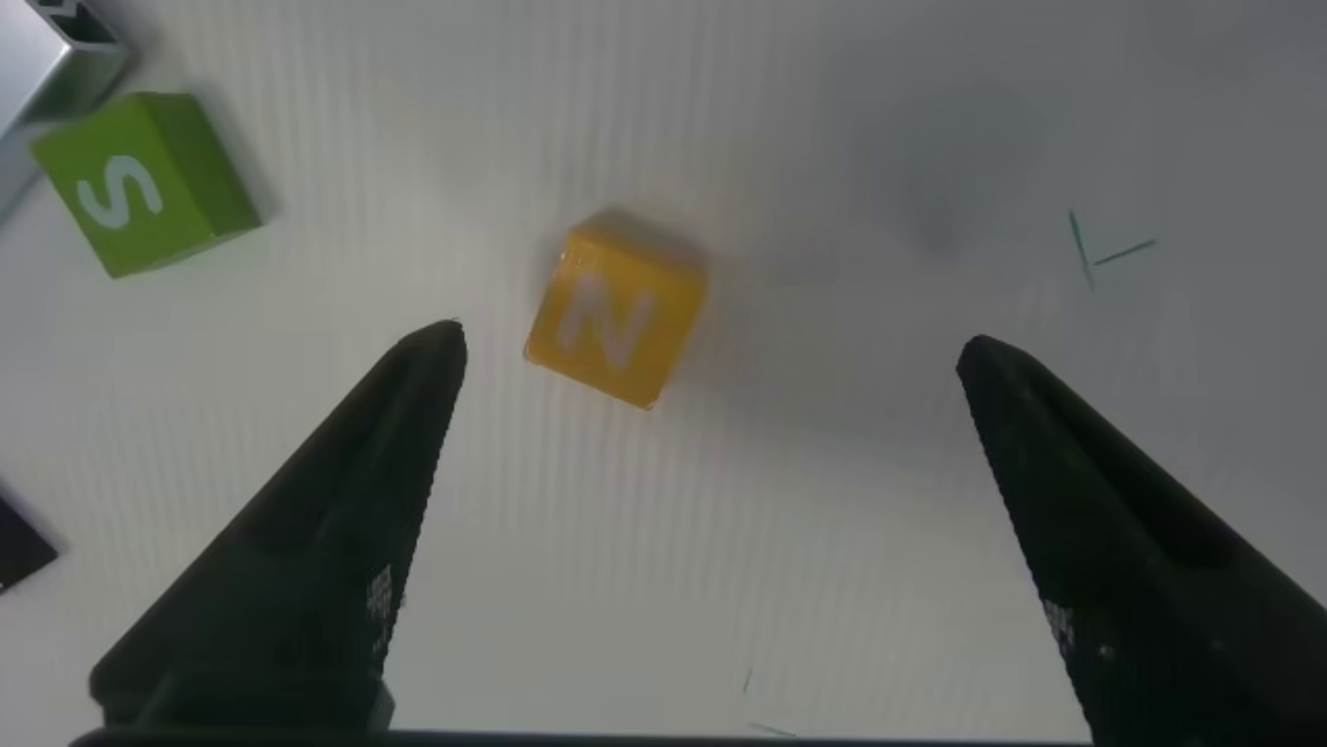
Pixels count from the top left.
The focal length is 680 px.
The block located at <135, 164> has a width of 3cm.
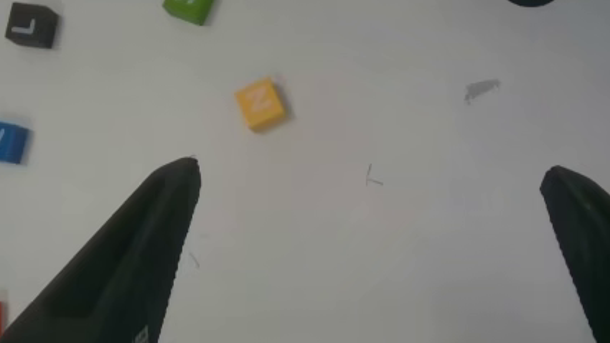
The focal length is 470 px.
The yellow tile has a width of 3cm.
